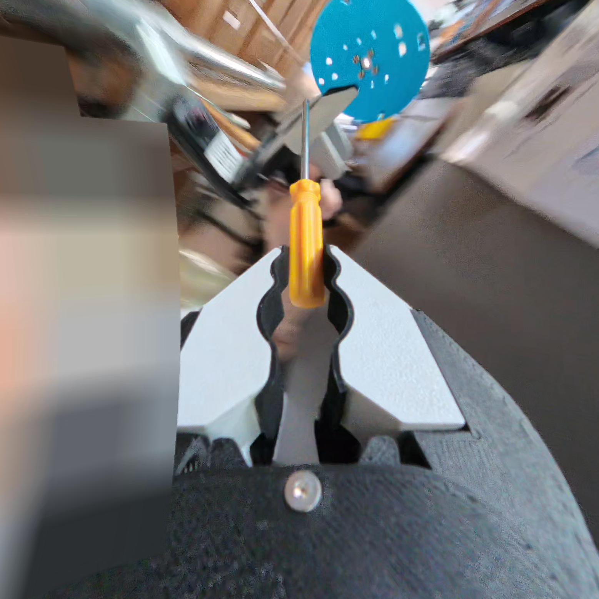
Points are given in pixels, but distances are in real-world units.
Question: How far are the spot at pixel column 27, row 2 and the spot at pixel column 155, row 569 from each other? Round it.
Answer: about 229 centimetres

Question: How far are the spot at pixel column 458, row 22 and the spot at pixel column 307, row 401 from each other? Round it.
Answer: about 472 centimetres

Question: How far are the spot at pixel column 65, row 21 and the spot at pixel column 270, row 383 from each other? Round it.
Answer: about 248 centimetres

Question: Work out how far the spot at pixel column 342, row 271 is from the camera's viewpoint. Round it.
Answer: about 11 centimetres

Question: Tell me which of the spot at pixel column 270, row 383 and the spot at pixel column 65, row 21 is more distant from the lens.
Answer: the spot at pixel column 65, row 21

